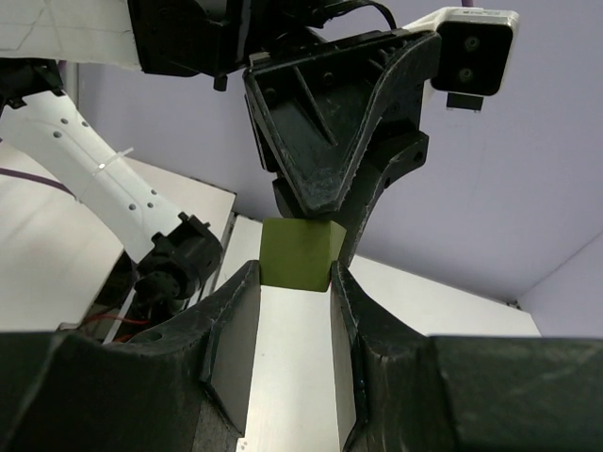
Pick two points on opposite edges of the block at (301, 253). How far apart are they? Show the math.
True size ≈ 2.8 cm
Endpoints: (297, 289), (305, 219)
Size in the image = √((305 − 297)² + (289 − 219)²) = 70 px
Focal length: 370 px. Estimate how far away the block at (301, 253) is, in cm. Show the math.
Distance from the camera = focal length × true size ÷ size in the image = 370 × 2.8 ÷ 70 = 14.8 cm
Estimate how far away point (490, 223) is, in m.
0.767
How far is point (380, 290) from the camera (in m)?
0.703
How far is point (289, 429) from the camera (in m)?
0.447
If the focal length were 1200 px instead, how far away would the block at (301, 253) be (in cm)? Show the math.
Distance from the camera = focal length × true size ÷ size in the image = 1200 × 2.8 ÷ 70 = 48.0 cm
